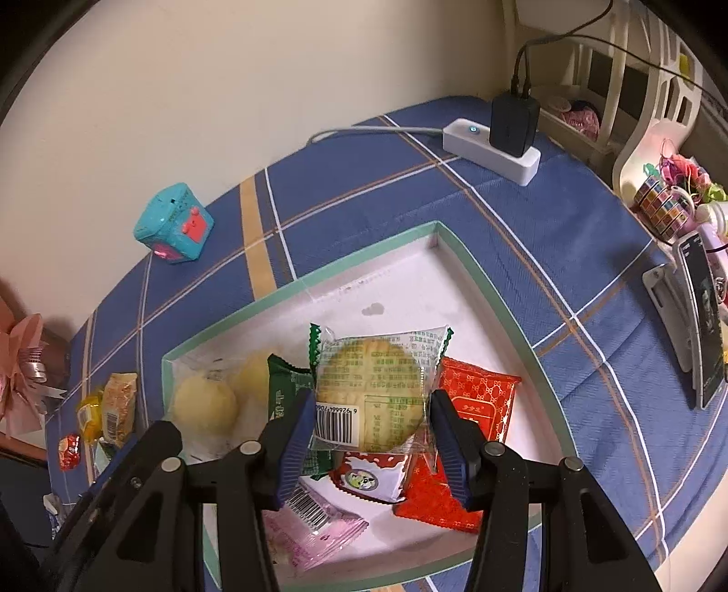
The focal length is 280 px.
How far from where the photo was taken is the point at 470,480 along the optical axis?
0.07 m

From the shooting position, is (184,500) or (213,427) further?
(213,427)

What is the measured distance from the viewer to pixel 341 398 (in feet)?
0.37

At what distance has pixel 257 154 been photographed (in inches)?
13.24

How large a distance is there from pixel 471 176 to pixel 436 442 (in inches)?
10.96

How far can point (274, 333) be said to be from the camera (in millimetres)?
235

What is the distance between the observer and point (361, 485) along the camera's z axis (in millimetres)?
152

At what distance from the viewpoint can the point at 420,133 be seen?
1.027 feet

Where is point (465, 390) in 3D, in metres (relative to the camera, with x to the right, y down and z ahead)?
(0.064, 0.046, 0.173)

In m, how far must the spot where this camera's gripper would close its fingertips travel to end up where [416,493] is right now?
0.09

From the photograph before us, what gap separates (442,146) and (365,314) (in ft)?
0.80

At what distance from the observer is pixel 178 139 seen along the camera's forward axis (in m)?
0.26

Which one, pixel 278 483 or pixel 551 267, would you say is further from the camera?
pixel 551 267

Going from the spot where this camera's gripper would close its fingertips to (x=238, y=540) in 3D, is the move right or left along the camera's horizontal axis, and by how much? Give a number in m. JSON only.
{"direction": "left", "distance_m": 0.029}

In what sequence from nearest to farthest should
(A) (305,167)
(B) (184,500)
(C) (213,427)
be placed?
1. (B) (184,500)
2. (C) (213,427)
3. (A) (305,167)

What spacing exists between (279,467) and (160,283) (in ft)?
1.23

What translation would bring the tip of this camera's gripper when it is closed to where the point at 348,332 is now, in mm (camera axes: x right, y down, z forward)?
(-17, -28, 93)

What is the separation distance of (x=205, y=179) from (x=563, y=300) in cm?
47.0

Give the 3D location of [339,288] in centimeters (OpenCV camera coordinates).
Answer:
(-2.5, -2.8, 23.8)

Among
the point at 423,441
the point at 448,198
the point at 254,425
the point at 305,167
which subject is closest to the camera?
the point at 423,441

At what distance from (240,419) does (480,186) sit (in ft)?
1.06

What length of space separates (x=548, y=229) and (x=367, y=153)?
0.768 feet

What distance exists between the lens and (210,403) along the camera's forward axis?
0.18 metres

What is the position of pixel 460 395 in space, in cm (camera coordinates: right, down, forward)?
(6.0, 4.9, 17.3)

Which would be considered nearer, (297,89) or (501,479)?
(501,479)

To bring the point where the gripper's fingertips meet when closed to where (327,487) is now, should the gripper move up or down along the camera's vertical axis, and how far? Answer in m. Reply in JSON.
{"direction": "down", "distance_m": 0.085}

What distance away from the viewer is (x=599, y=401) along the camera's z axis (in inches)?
6.11
